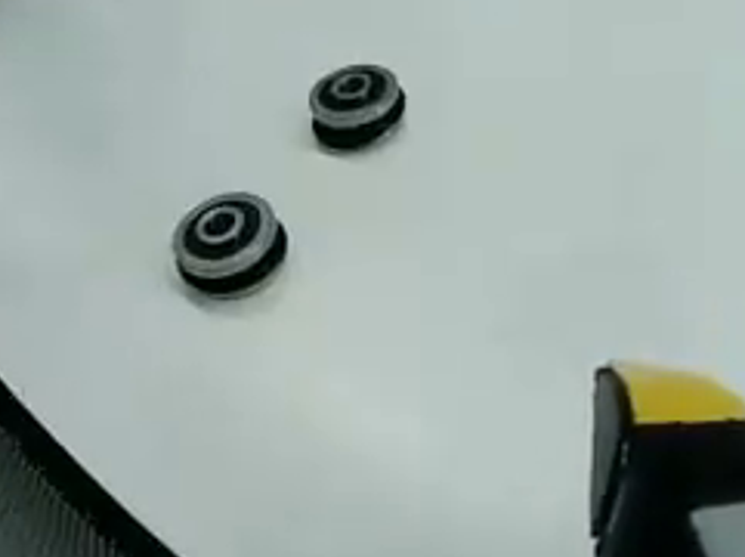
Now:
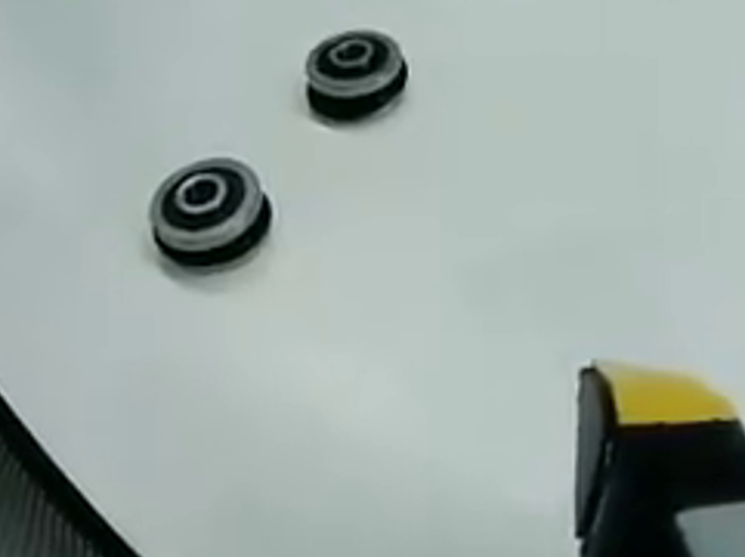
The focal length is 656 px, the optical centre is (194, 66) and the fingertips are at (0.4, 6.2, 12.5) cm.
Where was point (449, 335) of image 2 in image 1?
[461, 344]
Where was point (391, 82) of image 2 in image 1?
[389, 110]
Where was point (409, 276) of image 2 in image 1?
[419, 291]
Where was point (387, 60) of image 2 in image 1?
[385, 90]
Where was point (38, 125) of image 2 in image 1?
[55, 177]
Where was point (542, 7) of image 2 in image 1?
[530, 28]
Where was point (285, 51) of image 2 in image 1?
[289, 90]
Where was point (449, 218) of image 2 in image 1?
[454, 233]
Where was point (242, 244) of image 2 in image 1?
[260, 269]
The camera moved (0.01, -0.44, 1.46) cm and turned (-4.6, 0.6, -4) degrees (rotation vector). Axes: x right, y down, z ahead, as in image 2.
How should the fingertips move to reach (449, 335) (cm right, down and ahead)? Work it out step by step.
In image 1: (461, 344)
Lens distortion: too large to triangulate
Depth ≈ 17.6 cm
Right of the camera ≈ 7.7 cm
Down from the camera ≈ 8.1 cm
Offset = (right, down, depth) − fingertips = (7.7, 8.1, 17.6) − (0.4, 6.2, 12.5) = (7.3, 1.9, 5.1) cm
Between the fingers? no
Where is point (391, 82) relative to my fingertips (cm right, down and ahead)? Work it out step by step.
In image 1: (389, 110)
Lens distortion: too large to triangulate
Depth ≈ 26.1 cm
Right of the camera ≈ 8.1 cm
Down from the camera ≈ 0.6 cm
Offset = (right, down, depth) − fingertips = (8.1, 0.6, 26.1) − (0.4, 6.2, 12.5) = (7.7, -5.6, 13.6) cm
Between the fingers? no
